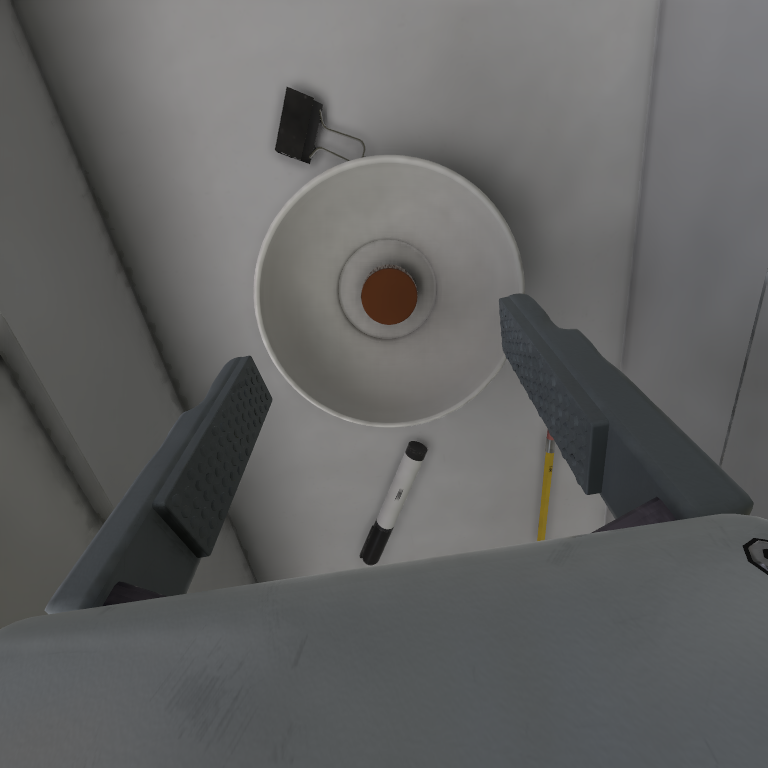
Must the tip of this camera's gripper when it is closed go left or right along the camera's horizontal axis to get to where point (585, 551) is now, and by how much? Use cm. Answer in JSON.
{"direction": "right", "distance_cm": 2.6}

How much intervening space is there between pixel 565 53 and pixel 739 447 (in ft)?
0.793

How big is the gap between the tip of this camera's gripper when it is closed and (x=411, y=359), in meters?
0.127

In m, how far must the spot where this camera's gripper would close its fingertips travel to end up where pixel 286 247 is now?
0.108

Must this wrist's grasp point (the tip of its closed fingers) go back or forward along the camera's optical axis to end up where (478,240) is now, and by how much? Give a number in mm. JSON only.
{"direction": "forward", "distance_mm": 75}

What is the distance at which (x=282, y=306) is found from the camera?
231 mm

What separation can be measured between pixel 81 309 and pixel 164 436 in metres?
0.102

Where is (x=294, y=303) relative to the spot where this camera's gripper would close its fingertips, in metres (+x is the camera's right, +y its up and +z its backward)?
(-0.054, 0.038, -0.095)

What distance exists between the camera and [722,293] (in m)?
0.198

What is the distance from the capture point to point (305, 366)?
0.795 ft

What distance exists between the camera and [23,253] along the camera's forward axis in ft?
0.629

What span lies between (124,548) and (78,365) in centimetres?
18.8

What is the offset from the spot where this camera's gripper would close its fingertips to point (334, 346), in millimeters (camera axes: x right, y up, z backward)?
(-32, 13, -118)

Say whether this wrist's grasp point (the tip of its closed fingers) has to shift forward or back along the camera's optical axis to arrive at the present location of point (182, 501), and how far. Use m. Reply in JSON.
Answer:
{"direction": "back", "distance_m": 0.054}

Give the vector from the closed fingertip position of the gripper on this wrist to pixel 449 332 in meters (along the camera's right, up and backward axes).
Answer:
(0.048, 0.023, -0.116)

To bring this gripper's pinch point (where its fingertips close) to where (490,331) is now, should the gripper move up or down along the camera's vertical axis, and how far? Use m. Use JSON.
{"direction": "up", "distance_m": 0.020}

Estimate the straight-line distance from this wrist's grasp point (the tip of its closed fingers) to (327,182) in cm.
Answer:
10.0

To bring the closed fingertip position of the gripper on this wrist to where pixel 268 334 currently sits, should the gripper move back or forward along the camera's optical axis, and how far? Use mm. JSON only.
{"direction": "forward", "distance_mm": 71}

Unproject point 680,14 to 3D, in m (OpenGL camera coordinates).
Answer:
(0.156, 0.195, -0.199)

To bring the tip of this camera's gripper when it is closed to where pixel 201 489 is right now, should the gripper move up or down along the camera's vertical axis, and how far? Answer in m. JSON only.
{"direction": "down", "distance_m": 0.041}
